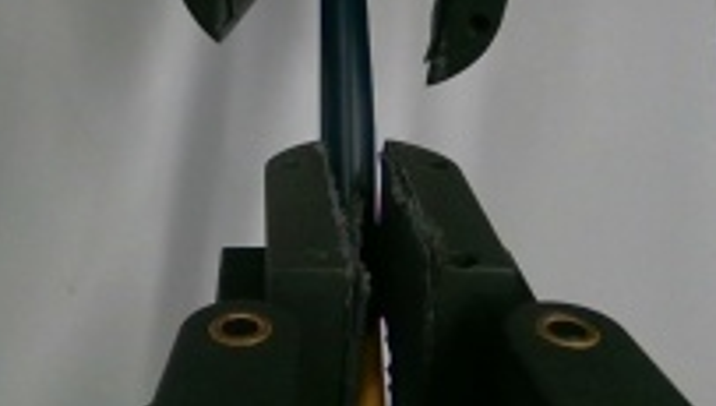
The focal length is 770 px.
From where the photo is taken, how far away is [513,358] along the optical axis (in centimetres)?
6.9

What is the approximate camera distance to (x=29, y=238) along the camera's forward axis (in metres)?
0.164

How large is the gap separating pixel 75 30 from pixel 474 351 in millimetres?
141

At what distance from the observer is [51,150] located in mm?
170

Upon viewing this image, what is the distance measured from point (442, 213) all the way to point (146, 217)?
10.2 cm

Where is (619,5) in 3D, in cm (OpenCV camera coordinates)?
(6.8, -5.2, 20.5)

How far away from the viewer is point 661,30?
8.06 inches

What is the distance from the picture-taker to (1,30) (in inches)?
6.89

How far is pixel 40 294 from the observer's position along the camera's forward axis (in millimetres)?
161

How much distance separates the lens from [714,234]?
0.191m

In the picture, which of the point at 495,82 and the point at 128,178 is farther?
the point at 495,82

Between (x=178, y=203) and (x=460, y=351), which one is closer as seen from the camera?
(x=460, y=351)

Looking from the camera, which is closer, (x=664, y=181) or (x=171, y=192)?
(x=171, y=192)

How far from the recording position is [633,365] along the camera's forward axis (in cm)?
6.6

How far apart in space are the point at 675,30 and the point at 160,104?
134 millimetres

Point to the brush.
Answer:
(347, 15)

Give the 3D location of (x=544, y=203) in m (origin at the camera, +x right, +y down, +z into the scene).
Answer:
(0.044, 0.000, 0.186)

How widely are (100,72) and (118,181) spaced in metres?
0.028
